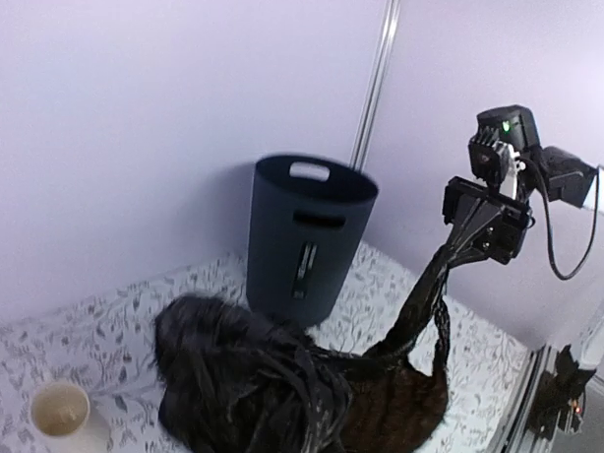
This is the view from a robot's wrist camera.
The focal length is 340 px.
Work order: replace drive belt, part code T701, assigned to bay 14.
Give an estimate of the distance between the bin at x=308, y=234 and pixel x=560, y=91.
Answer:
653 mm.
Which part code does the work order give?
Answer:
T701
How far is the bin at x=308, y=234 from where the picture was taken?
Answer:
513 mm.
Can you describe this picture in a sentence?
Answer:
A black robot arm with a cable pulls at a crumpled black plastic bag on a floral-patterned surface, with a dark bin and a pale cup nearby and plain pale walls behind.
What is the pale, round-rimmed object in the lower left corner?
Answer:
It looks like a cream-coloured cup.
